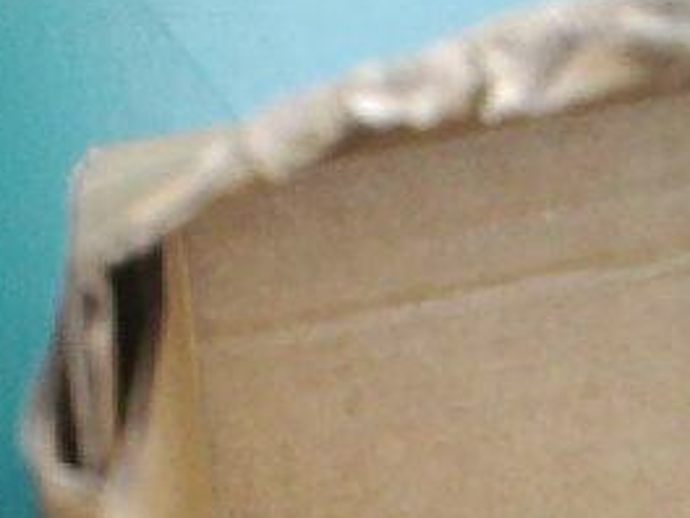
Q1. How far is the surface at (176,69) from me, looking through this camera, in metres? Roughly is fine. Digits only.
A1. 0.34

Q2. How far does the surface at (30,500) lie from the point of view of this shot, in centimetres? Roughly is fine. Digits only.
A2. 31

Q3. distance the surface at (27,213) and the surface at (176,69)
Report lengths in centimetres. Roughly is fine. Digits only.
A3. 5

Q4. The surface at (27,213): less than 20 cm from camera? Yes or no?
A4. No.

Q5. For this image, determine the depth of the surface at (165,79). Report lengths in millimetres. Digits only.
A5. 336

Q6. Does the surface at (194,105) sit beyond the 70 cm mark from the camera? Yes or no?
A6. No.

